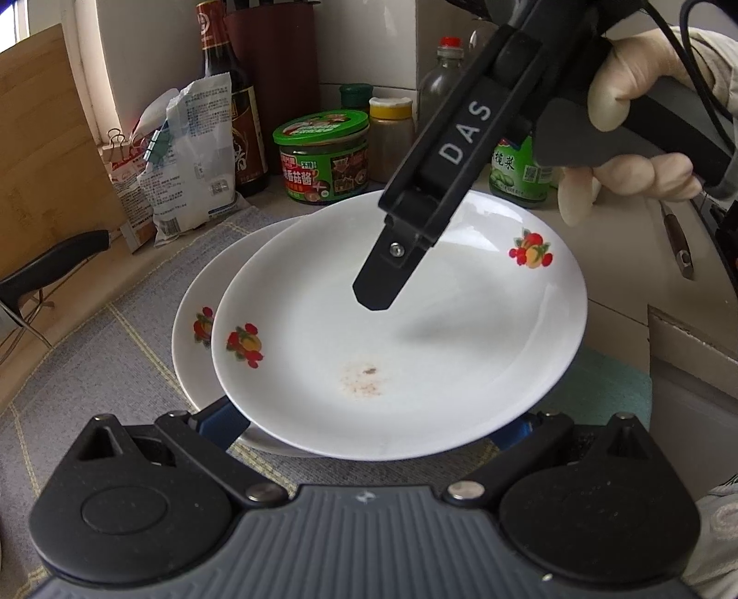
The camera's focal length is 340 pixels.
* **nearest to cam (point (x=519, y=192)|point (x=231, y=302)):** Point (x=231, y=302).
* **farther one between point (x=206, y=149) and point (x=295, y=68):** Point (x=295, y=68).
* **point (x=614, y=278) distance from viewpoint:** 26.4cm.
